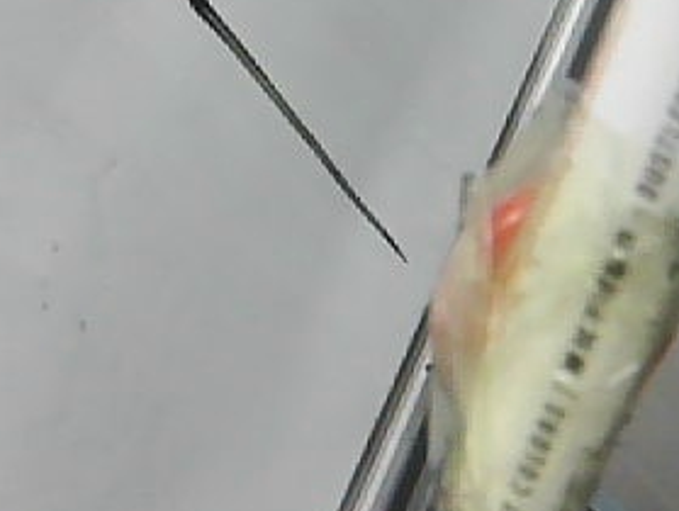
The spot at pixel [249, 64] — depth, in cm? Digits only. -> 33
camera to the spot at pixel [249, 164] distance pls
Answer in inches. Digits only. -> 13
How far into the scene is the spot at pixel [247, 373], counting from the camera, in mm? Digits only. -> 338
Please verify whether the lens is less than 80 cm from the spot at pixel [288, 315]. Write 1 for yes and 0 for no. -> 1
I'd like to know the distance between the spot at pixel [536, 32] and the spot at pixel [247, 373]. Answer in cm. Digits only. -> 18
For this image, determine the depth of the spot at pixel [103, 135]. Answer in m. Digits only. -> 0.30
